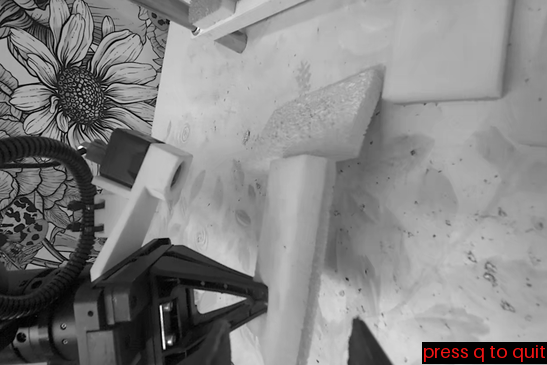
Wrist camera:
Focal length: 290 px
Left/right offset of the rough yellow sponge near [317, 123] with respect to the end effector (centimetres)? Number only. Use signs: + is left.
-2.6

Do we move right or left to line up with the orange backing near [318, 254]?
right

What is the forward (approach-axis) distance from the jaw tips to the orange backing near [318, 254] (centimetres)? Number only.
8.4

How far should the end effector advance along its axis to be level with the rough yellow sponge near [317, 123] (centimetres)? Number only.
16.4

